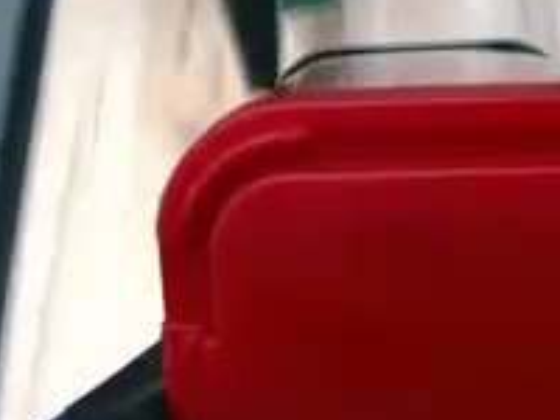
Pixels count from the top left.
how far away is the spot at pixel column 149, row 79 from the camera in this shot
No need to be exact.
approximately 49cm

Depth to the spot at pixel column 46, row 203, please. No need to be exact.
approximately 47cm

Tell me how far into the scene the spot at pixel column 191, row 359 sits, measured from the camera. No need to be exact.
approximately 7cm

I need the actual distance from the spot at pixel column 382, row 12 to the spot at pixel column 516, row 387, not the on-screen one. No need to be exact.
approximately 42cm

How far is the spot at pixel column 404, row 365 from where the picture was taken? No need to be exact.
approximately 7cm

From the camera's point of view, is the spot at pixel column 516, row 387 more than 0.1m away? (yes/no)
no

